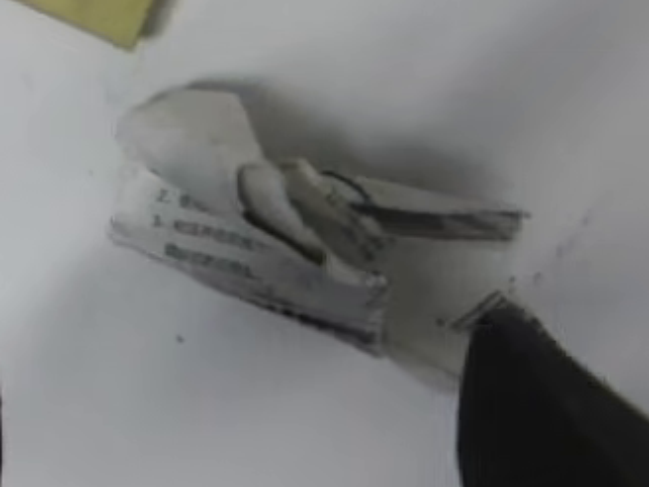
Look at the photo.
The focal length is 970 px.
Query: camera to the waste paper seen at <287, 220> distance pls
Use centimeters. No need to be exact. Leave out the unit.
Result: 14
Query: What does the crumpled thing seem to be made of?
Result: It seems to be made of paper.
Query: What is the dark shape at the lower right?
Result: It looks like a black finger of the gripper.
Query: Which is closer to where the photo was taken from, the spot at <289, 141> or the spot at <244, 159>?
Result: spot at <244, 159>
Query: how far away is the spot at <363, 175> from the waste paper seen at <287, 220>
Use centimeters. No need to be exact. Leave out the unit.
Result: 4
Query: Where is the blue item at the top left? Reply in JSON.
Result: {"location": "top left edge", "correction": "the item there is yellow, not blue"}
